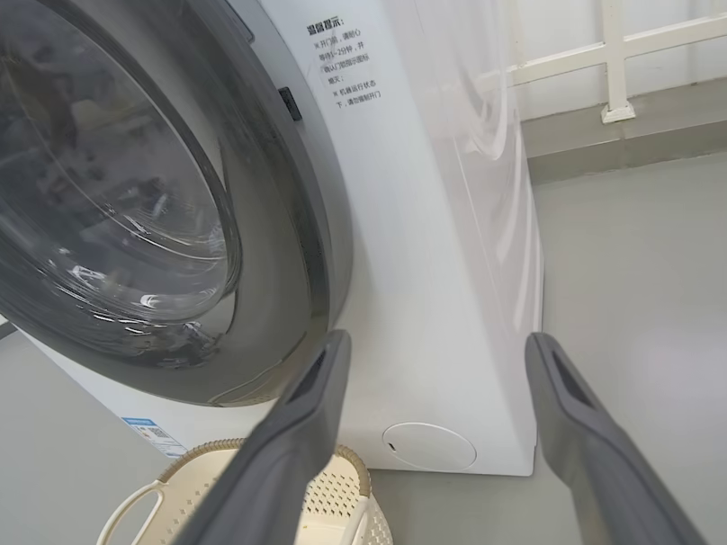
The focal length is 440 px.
(1) Are the camera and point (548, 246) less than 200 cm apart?
Solution: Yes
(2) farther from camera: point (80, 31) than point (647, 194)?
Solution: No
(3) Depth to point (437, 49), please. Reply in plain English.
Solution: Point (437, 49) lies at roughly 28.6 cm from the camera.
(4) 100 cm: is point (614, 267) farther than that from the camera?
Solution: No
(5) What's the range from the camera to point (687, 58)? Reply in plain English.
Solution: The camera's distance to point (687, 58) comes out to 92.6 cm.
(6) Calculate the distance from point (428, 470) to point (437, 49). Reply in plain English.
Solution: Straight-line distance, point (428, 470) to point (437, 49): 44.3 cm.
